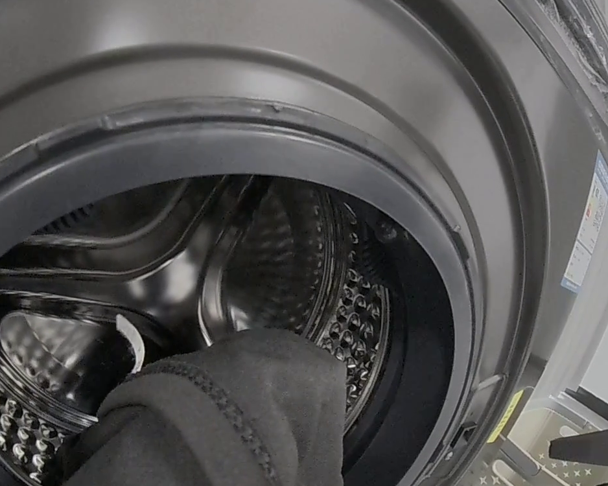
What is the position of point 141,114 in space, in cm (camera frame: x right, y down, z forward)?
(-4.4, -3.8, 8.7)

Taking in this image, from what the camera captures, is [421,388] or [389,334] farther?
[389,334]

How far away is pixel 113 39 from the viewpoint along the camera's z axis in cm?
8.3

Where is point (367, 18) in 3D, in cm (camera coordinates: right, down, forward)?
(2.5, -8.5, 11.9)

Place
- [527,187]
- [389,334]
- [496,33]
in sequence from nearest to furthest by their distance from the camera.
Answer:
[496,33] → [527,187] → [389,334]

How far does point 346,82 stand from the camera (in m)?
0.122

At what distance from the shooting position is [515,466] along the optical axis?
425 millimetres

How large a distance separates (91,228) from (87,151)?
30.7cm

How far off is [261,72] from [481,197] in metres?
0.129

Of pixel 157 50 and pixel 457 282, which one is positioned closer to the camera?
pixel 157 50

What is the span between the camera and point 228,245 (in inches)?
16.00

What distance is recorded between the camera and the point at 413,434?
0.218 meters

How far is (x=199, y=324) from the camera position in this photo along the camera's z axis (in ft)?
1.327

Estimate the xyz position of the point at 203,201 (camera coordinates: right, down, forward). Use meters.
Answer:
(-0.115, -0.051, 0.384)

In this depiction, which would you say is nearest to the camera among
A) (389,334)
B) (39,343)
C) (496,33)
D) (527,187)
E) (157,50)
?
(157,50)

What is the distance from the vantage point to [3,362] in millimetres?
289

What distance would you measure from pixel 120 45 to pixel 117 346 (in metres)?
0.387

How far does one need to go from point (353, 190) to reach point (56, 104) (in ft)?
0.328

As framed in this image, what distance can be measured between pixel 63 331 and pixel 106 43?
0.382 meters

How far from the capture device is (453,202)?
0.535ft

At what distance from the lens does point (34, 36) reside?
0.071 m

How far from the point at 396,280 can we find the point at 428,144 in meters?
0.092
